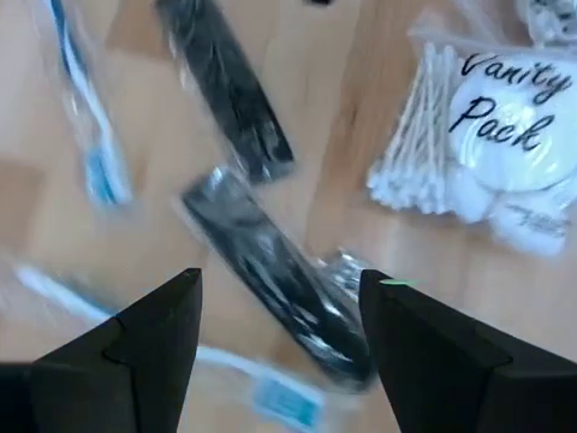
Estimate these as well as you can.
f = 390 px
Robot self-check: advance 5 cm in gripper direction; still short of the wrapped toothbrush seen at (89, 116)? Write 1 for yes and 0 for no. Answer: 1
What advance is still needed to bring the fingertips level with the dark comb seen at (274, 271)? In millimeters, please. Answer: 73 mm
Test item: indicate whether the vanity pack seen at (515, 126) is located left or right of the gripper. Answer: right
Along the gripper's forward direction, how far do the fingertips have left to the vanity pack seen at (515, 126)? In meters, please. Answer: 0.073 m
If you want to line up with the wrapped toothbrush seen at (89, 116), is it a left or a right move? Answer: left
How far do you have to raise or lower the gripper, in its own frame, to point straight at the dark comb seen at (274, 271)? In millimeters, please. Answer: down: 35 mm
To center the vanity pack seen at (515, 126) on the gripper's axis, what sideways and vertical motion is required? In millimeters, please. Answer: right: 105 mm; up: 34 mm
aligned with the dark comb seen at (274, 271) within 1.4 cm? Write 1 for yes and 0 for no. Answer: 0
